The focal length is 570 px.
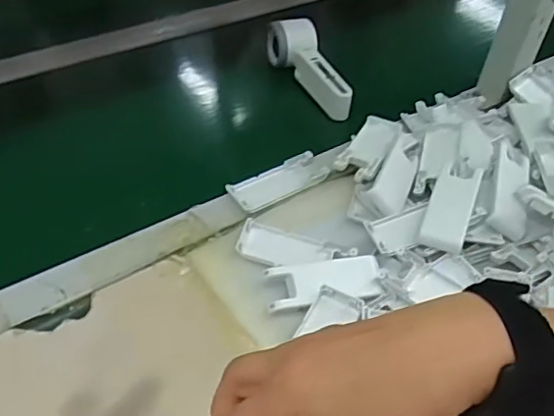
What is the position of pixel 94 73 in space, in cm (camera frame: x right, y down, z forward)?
(-33.4, -24.8, 104.3)

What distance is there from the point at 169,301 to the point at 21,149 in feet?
2.295

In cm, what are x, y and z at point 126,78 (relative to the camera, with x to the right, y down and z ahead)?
(-28.4, -24.5, 107.2)

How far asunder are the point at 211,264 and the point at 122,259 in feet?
0.267

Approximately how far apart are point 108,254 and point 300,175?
0.205 meters

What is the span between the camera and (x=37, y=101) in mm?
1019

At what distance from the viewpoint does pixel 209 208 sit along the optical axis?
0.557 metres

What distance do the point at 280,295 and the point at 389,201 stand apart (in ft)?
0.462

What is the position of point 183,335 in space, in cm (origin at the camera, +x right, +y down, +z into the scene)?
(-7.6, 10.4, 46.4)

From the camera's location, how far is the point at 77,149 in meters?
1.092

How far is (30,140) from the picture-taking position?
104.3 cm

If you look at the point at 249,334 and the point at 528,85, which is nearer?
the point at 249,334

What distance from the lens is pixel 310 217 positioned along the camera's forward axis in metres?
0.543

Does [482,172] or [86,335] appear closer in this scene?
[86,335]

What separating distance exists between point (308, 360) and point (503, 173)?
1.160 feet

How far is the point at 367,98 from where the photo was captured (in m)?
1.710

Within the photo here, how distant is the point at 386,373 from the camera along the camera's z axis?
0.241m

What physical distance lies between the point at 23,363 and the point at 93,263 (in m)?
0.104

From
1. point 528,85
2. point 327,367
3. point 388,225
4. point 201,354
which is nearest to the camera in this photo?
point 327,367

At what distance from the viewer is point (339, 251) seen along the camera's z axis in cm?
51.4

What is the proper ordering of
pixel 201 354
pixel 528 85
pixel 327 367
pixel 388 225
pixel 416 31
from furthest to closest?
pixel 416 31, pixel 528 85, pixel 388 225, pixel 201 354, pixel 327 367

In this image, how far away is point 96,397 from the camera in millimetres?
424

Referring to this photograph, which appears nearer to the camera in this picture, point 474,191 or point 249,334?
point 249,334
